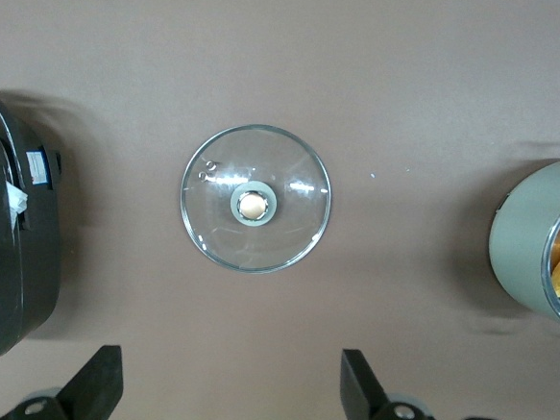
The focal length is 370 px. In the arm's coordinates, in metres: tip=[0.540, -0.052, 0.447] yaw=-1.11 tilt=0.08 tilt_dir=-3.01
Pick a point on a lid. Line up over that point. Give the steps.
Lid: pixel (255, 194)
Where the gripper would land: (255, 224)
Error right in the image ≈ 0.002 m
Error up in the image ≈ 0.046 m
Image right, in the arm's axes = (cos(yaw), sin(yaw)) = (cos(-1.11), sin(-1.11)) = (0.445, -0.896)
Image up, in the arm's axes = (-sin(yaw), cos(yaw)) = (0.896, 0.445)
Move = error right × image right + error up × image up = 0.002 × (0.445, -0.896) + 0.046 × (0.896, 0.445) = (0.042, 0.019) m
New position = tip + move = (0.540, -0.052) + (0.042, 0.019) = (0.582, -0.033) m
Length of the move = √(0.042² + 0.019²) = 0.046 m
Lined up before moving (within 0.02 m)? 0.046 ≥ 0.02, so no
